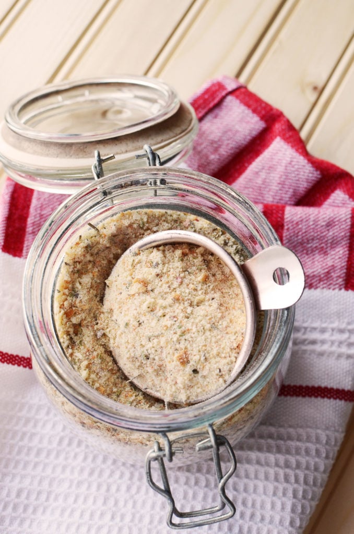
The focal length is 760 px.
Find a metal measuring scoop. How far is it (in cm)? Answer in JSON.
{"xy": [249, 286], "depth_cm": 29.2}
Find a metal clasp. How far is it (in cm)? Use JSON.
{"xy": [220, 476], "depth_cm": 27.1}
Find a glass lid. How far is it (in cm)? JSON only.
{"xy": [92, 108], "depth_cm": 38.9}
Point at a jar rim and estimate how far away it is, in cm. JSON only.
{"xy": [74, 378], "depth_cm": 27.7}
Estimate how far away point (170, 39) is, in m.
0.417
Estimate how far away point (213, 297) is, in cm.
30.1
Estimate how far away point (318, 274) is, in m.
0.361
